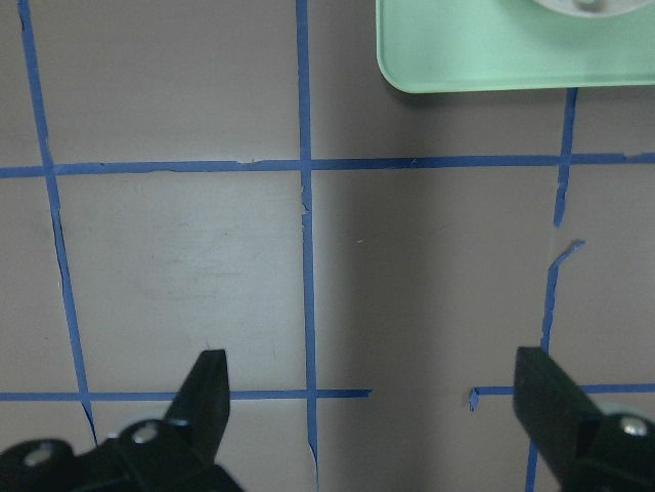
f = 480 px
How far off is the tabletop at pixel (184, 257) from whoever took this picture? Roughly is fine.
approximately 47 cm
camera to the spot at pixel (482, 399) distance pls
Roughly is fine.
approximately 50 cm
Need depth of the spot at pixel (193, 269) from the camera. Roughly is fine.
approximately 47 cm
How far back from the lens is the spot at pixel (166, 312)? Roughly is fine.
approximately 48 cm
